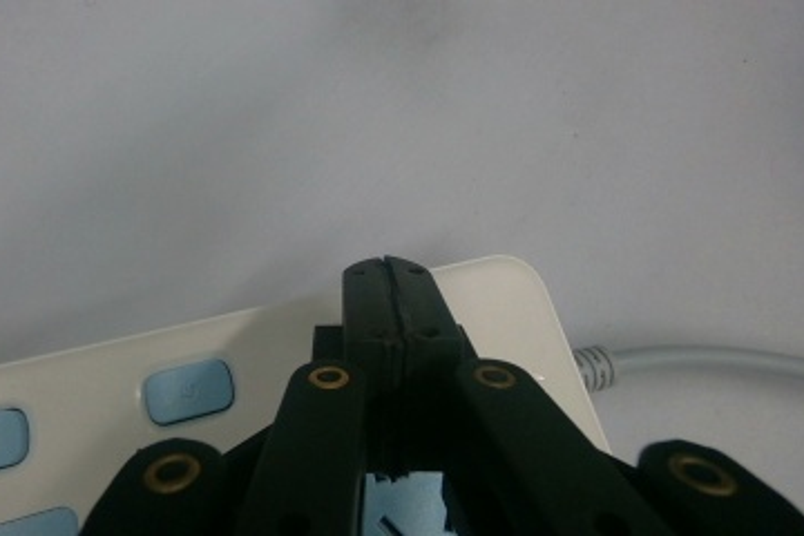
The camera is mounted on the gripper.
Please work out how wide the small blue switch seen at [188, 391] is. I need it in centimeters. 1.1
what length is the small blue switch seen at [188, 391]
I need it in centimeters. 1.9
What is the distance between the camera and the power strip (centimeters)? 10.3
